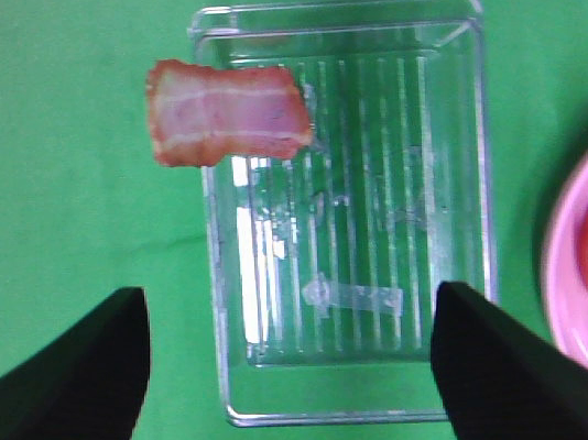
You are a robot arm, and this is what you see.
Operator check: the bacon at pixel x=210, y=113 left or right of TCP? Use a full sentence. Answer: To center on the bacon at pixel x=210, y=113, the arm must translate left.
Would you say the plate at pixel x=583, y=336 is left or right of the gripper? Use a full sentence. Answer: The plate at pixel x=583, y=336 is positioned to the gripper's right.
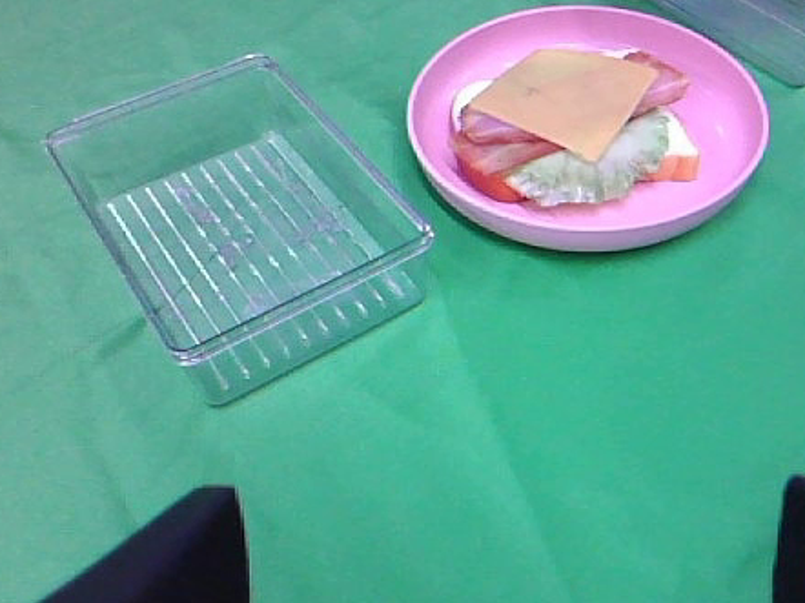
Operator check: the cheese at pixel x=570, y=97 left or right of TCP? Use a full sentence. Answer: To center on the cheese at pixel x=570, y=97, the arm must translate right.
